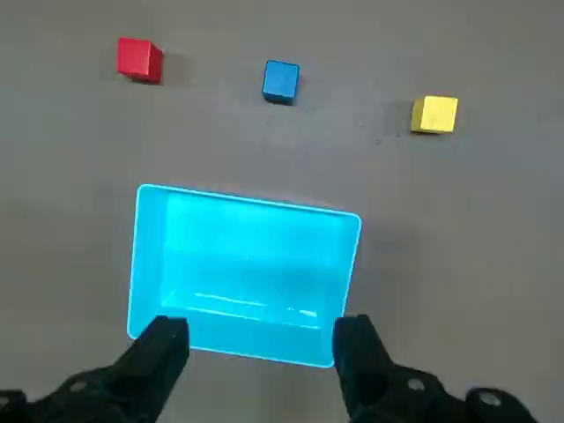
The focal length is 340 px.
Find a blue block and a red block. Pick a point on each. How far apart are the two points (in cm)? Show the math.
Blue block: at (279, 80), depth ≈ 49.7 cm
Red block: at (139, 59), depth ≈ 50.1 cm
Gap across the image ≈ 21.0 cm
Depth gap = 50.1 - 49.7 = 0.4 cm
Total distance = √(gap across the image² + depth gap²) = √(21.0² + 0.4²) = 21.0 cm
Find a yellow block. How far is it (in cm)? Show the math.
Pixel: (434, 115)
Edge pixels: (412, 112), (455, 116)
Size in the image = √((455 - 412)² + (116 - 112)²) = 43 px
Physical size ≈ 6.4 cm
Depth = focal length × physical size / size in the image = 340 × 6.4 / 43 = 50.6 cm
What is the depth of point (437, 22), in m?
0.52
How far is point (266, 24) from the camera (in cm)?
53.0
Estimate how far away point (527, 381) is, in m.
0.62
